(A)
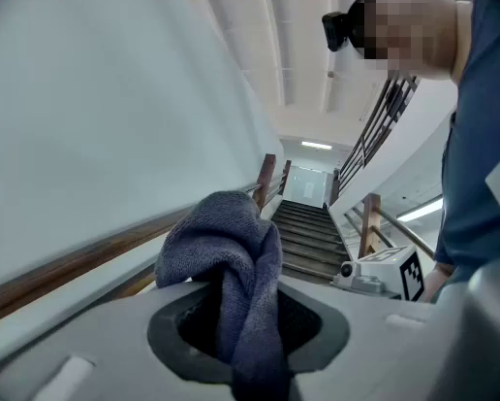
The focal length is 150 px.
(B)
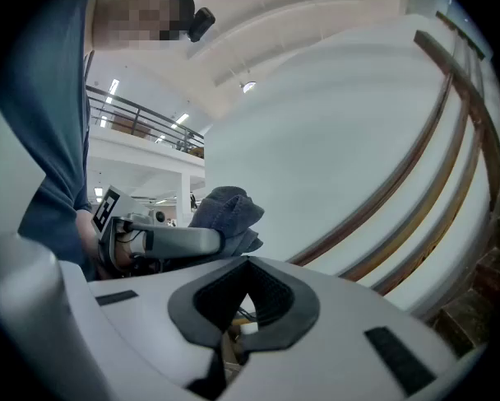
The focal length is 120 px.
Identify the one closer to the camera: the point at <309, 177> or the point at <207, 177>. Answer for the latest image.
point at <309, 177>
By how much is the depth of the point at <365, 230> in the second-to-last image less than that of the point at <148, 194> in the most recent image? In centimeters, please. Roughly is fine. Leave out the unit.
271
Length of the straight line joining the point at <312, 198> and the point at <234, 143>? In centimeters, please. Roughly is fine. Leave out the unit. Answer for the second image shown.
55
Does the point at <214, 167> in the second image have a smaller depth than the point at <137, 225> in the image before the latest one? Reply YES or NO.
NO.
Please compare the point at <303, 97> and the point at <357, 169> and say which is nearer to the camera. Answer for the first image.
point at <357, 169>
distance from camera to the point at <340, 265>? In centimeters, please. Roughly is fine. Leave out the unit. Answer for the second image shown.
48
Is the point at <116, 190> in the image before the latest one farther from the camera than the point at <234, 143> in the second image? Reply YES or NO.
NO.
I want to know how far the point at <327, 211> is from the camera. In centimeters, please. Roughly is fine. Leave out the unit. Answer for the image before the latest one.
338
